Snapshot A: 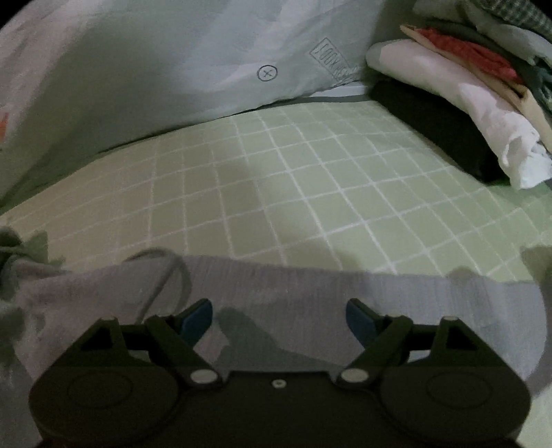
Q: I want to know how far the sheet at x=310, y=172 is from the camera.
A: about 9.9 inches
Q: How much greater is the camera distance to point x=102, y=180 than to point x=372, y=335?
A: about 7.1 inches
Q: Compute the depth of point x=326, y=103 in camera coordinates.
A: about 14.4 inches
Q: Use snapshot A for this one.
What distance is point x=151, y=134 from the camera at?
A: about 13.0 inches
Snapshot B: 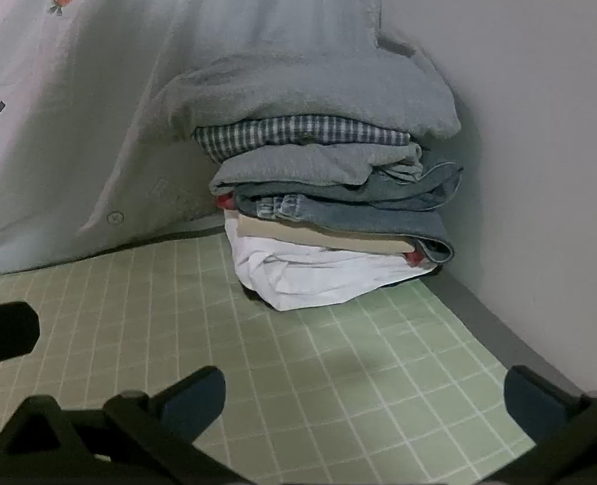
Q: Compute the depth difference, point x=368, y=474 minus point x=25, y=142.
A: about -10.2 inches
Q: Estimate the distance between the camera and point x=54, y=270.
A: about 25.9 inches
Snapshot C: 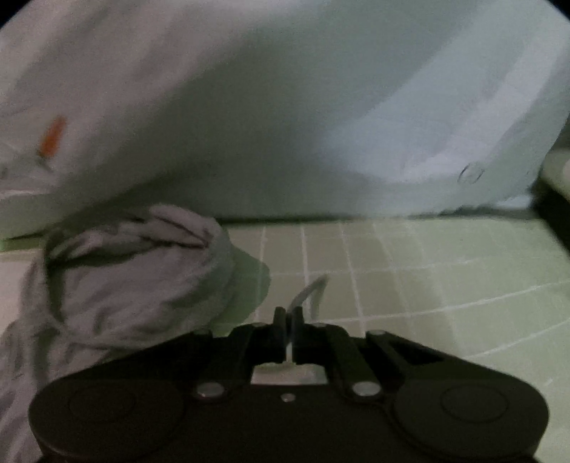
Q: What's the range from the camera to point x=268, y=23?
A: about 5.7 inches
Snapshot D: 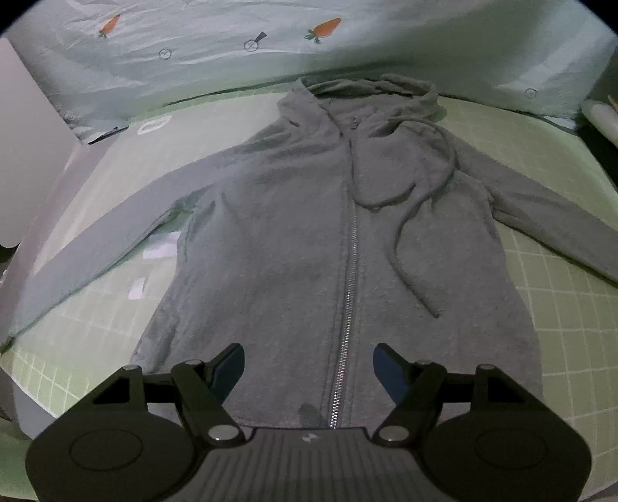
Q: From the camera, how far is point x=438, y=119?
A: about 15.6 inches
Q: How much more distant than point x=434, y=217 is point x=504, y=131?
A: about 3.8 inches
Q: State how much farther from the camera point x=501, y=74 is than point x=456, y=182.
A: about 2.4 inches
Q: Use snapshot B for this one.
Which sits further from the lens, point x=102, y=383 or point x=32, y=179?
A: point x=32, y=179
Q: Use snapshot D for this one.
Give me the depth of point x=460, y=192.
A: about 11.3 inches
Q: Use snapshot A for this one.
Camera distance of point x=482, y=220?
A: about 8.0 inches
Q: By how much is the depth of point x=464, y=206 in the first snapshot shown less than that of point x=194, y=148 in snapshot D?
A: 8.3 inches
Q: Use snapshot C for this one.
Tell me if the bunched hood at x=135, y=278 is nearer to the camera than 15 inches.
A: yes
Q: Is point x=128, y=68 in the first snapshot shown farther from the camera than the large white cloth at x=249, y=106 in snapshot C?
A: yes
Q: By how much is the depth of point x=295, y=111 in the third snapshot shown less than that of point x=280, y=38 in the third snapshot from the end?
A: 15.8 inches
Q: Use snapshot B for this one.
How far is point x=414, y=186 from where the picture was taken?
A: about 16.8 inches
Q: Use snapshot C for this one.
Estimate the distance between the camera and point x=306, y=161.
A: about 9.3 inches
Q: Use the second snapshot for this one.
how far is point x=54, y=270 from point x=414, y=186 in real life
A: about 23.5 inches
